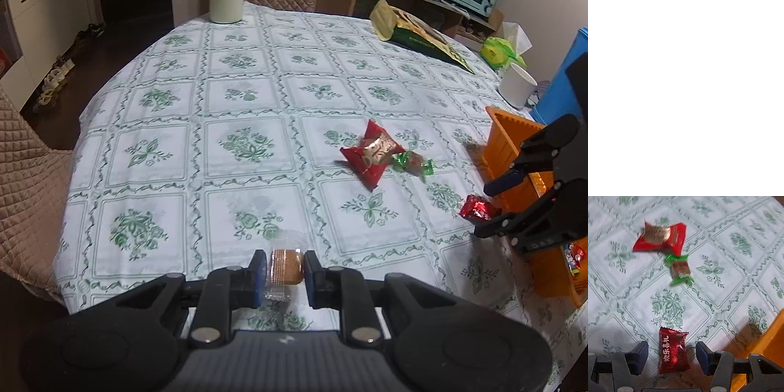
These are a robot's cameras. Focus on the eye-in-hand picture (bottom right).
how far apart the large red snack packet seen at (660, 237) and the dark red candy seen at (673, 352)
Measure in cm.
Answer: 13.4 cm
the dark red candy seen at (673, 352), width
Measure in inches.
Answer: 1.1 in
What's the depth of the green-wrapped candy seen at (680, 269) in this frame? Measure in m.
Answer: 0.188 m
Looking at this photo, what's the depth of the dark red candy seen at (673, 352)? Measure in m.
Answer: 0.164 m
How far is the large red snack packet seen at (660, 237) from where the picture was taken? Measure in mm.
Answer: 178 mm
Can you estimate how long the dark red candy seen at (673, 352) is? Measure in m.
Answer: 0.047 m
